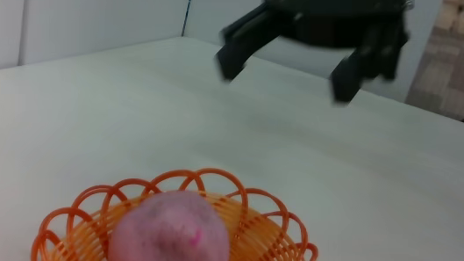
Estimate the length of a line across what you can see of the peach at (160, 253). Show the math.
True size ≈ 6.2 cm
Opposite edges: (108, 253), (229, 253)
Apparent size = 229 - 108 = 121 px
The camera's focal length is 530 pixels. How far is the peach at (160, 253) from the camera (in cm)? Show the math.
Depth = focal length · true size / apparent size = 530 · 6.2 / 121 = 27.2 cm
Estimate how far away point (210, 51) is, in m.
0.81
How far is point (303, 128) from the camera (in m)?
0.58
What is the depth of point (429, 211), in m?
0.45
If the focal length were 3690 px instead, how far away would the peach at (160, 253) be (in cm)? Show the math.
Depth = focal length · true size / apparent size = 3690 · 6.2 / 121 = 189.1 cm
